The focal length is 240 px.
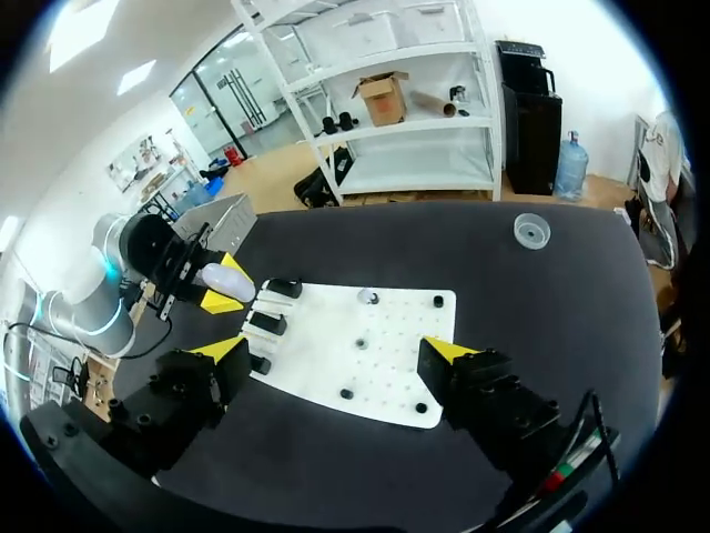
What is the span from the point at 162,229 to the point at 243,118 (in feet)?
12.953

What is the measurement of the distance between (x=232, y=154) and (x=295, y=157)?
1600 millimetres

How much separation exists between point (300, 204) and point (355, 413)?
1.968 metres

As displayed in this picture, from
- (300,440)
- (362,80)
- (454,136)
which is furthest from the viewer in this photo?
(454,136)

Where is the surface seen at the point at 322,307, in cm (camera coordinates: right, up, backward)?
(-2.6, -6.4, -31.3)

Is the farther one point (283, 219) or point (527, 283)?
point (283, 219)

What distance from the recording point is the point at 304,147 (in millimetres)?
3133

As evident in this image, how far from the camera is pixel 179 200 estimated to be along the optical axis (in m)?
2.209

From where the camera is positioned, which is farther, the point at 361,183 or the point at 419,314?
the point at 361,183

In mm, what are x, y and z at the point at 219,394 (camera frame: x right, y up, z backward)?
(-46, -51, -69)

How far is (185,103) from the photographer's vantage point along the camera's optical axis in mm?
2821

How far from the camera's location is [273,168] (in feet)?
9.810

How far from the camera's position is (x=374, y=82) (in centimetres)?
92.1

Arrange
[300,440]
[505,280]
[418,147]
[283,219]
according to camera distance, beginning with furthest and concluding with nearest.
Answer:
[418,147] → [283,219] → [505,280] → [300,440]

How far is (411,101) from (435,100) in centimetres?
35.2

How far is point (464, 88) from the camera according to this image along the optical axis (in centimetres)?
98.1

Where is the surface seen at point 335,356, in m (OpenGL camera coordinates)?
(-0.007, -0.114, -0.259)

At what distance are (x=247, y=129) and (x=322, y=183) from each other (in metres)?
2.648

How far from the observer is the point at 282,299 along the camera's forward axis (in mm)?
347

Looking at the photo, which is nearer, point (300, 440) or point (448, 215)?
point (300, 440)

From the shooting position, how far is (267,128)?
334.3cm

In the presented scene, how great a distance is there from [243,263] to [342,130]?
1197 millimetres

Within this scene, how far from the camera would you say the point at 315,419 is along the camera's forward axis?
22.0 centimetres
